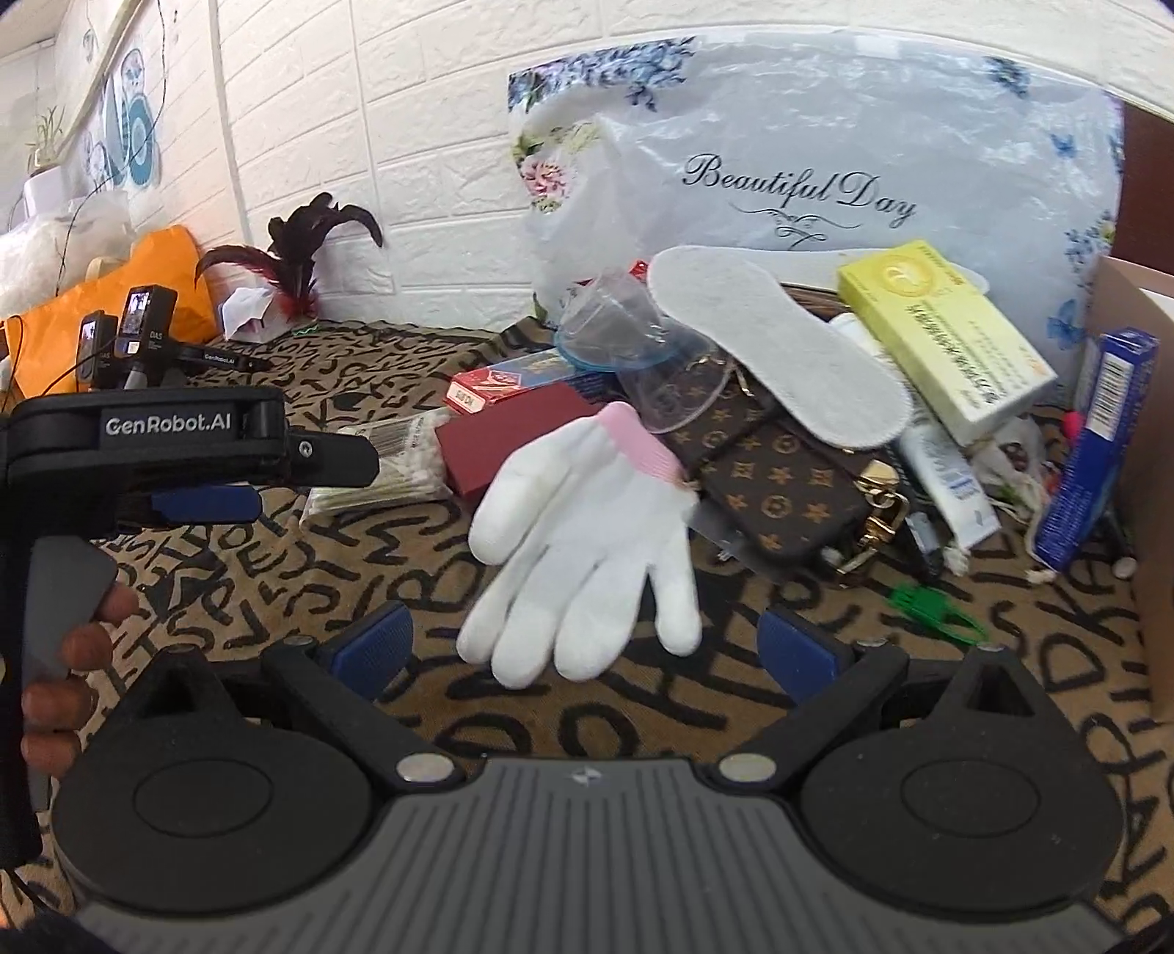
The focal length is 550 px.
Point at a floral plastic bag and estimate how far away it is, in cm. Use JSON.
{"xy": [844, 147], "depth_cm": 28.9}
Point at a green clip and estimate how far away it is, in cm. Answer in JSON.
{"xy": [936, 613], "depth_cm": 18.1}
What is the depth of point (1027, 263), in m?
0.26
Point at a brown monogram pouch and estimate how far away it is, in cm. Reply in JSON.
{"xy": [778, 492], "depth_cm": 22.4}
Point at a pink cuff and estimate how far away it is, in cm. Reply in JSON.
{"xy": [641, 444], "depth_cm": 26.3}
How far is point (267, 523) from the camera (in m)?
0.29
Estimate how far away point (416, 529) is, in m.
0.28
